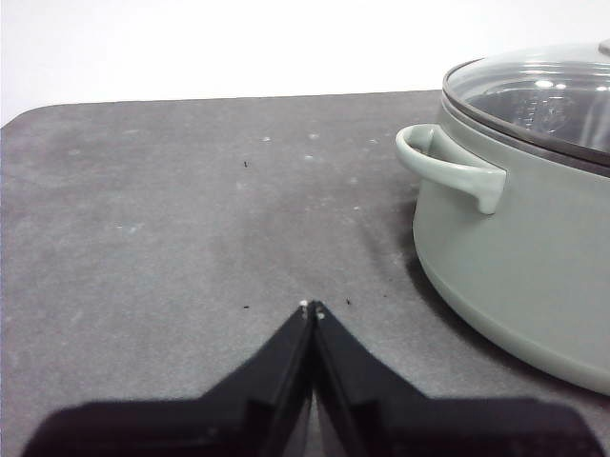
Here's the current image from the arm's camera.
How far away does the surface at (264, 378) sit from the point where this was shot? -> 0.086 metres
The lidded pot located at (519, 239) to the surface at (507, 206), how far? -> 0.018 metres
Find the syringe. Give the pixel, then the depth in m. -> not visible
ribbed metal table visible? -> no
